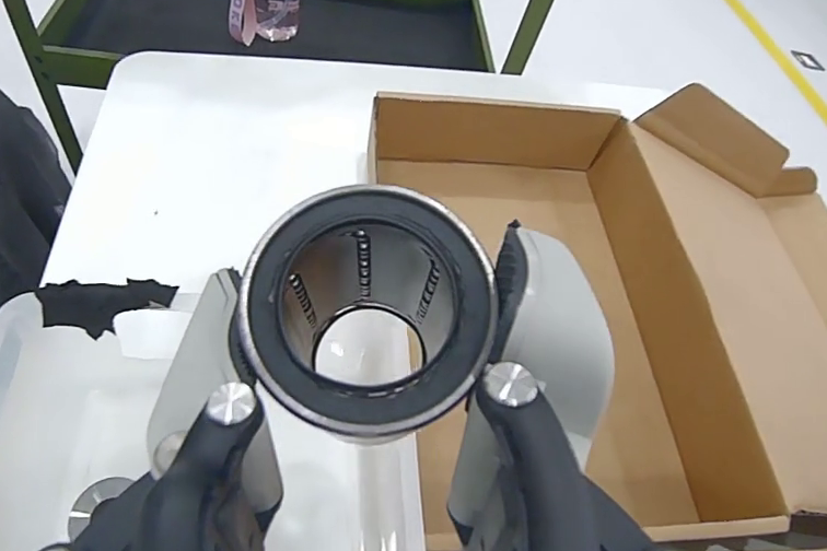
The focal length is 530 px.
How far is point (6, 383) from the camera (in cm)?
24.1
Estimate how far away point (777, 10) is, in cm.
221.4
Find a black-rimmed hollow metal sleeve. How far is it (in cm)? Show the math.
Position in the image: (373, 408)
Edges: (314, 425), (422, 194)
Size in pixels = √((422 - 314)² + (425 - 194)²) = 255 px
Physical size ≈ 5.3 cm
Distance from the camera = focal length × physical size / size in pixels = 530 × 5.3 / 255 = 11.0 cm
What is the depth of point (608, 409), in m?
0.357
